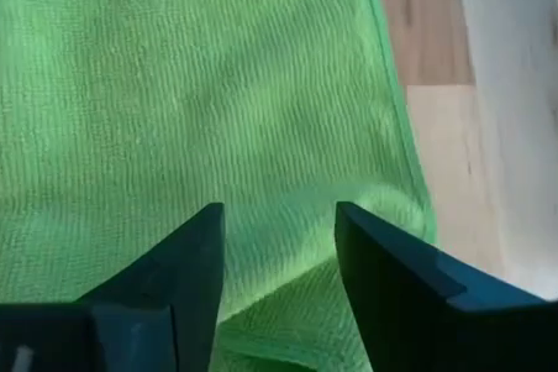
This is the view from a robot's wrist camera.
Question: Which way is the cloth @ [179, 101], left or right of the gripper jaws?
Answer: Left.

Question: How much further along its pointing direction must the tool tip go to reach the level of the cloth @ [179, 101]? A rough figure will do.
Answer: Approximately 4 centimetres.

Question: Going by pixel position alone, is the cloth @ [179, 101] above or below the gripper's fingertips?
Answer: Above.

